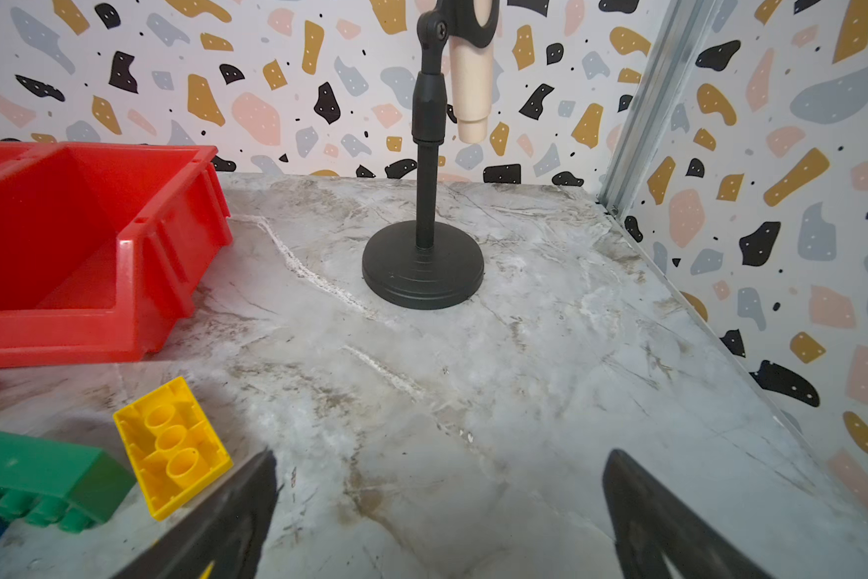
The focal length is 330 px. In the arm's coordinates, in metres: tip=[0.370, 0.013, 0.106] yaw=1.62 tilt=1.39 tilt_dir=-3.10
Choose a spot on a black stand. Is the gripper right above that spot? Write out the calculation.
Black stand: pixel (423, 262)
Going straight down, the gripper lands at: (421, 573)
Error right in the image ≈ -0.007 m
Error up in the image ≈ 0.198 m
Image right, in the arm's axes = (cos(yaw), sin(yaw)) = (cos(1.62), sin(1.62)) = (-0.049, 0.999)
Image up, in the arm's axes = (-sin(yaw), cos(yaw)) = (-0.999, -0.049)
Move = error right * image right + error up * image up = -0.007 * (-0.049, 0.999) + 0.198 * (-0.999, -0.049) = (-0.197, -0.017) m
Goal = tip + move = (0.370, 0.013) + (-0.197, -0.017) = (0.173, -0.004) m
Distance to move = sqrt((-0.197)^2 + (-0.017)^2) = 0.198 m
Lined up (within 0.02 m)? 0.198 >= 0.02, so no
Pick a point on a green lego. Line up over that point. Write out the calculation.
Green lego: pixel (63, 481)
Going straight down, the gripper lands at: (421, 573)
Error right in the image ≈ -0.155 m
Error up in the image ≈ 0.020 m
Image right, in the arm's axes = (cos(yaw), sin(yaw)) = (cos(1.62), sin(1.62)) = (-0.049, 0.999)
Image up, in the arm's axes = (-sin(yaw), cos(yaw)) = (-0.999, -0.049)
Move = error right * image right + error up * image up = -0.155 * (-0.049, 0.999) + 0.020 * (-0.999, -0.049) = (-0.012, -0.156) m
Goal = tip + move = (0.370, 0.013) + (-0.012, -0.156) = (0.358, -0.143) m
Distance to move = sqrt((-0.012)^2 + (-0.156)^2) = 0.156 m
Already lined up (within 0.02 m)? 0.156 >= 0.02, so no
